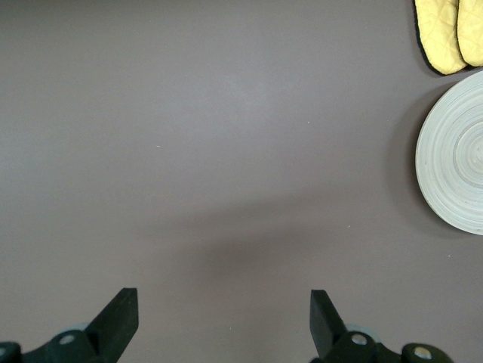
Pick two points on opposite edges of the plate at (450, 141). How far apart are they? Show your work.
Physical span ≈ 24.0 cm
Edges: (449, 90), (449, 223)
Apparent span = 223 - 90 = 133 px
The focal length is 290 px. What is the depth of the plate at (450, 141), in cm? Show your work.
Distance = focal length * physical span / apparent span = 290 * 24.0 / 133 = 52.3 cm
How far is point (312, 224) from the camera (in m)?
0.56
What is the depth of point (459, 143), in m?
0.53
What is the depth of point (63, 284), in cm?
57.6
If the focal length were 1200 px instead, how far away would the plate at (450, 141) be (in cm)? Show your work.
Distance = focal length * physical span / apparent span = 1200 * 24.0 / 133 = 216.5 cm
